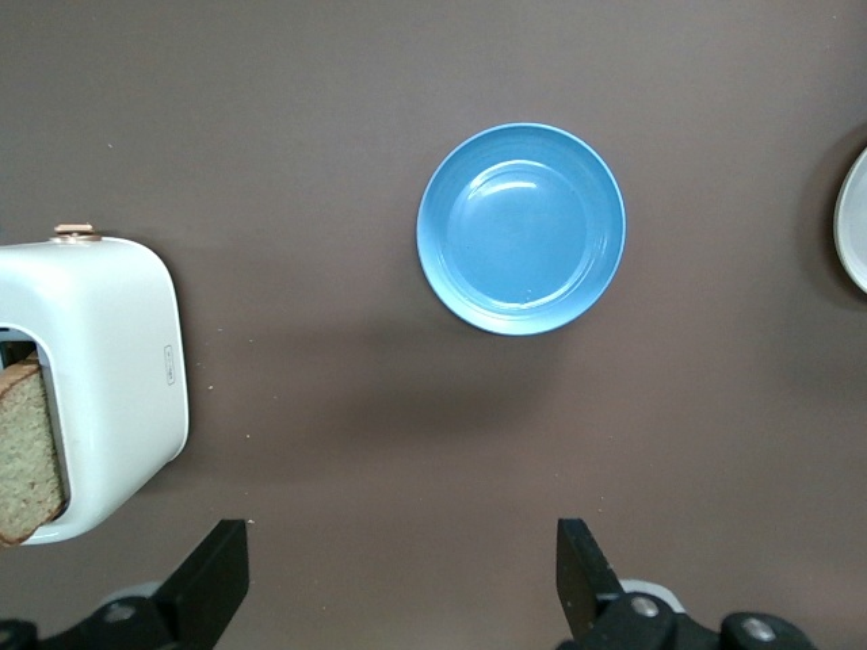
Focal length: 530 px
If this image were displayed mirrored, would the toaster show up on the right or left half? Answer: Right.
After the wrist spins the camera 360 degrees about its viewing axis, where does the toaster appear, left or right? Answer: Left.
